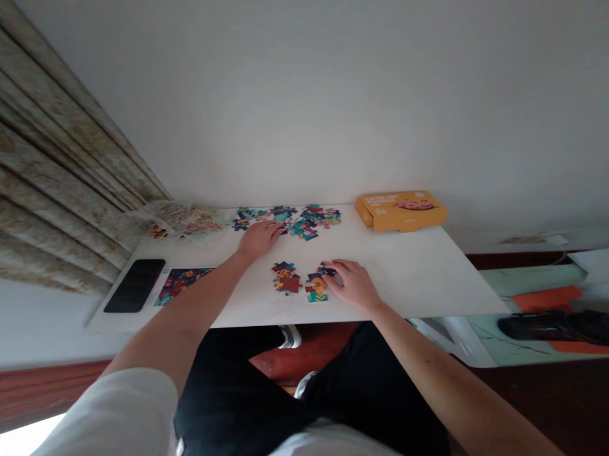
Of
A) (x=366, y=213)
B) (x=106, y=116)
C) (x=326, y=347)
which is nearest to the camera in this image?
(x=106, y=116)

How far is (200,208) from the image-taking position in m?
0.63

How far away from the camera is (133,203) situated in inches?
19.92

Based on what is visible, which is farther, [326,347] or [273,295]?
[326,347]

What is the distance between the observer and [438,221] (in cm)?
61.3

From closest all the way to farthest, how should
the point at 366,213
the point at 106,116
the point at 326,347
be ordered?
the point at 106,116 → the point at 366,213 → the point at 326,347

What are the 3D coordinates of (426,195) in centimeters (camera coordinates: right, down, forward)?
(38.1, -13.7, 64.6)

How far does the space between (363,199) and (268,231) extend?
1.077 feet

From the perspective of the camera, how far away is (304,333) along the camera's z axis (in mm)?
990

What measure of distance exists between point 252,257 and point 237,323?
18.4 cm

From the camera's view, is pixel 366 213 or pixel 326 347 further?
pixel 326 347

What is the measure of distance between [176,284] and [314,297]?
33.5cm

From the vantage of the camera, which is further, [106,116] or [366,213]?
[366,213]

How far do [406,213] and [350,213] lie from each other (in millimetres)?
158

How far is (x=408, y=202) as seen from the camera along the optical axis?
614 millimetres

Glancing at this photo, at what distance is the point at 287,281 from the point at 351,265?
157mm

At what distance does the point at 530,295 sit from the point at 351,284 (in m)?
0.84

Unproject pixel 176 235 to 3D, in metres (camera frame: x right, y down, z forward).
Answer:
(-0.348, 0.026, 0.513)

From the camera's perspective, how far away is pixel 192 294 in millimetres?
299

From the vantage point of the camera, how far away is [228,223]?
60.2 cm

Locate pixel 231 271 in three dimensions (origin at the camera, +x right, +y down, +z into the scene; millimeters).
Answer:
(-154, 121, 405)

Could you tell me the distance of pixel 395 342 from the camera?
35.1 centimetres

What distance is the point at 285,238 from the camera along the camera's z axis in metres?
0.57
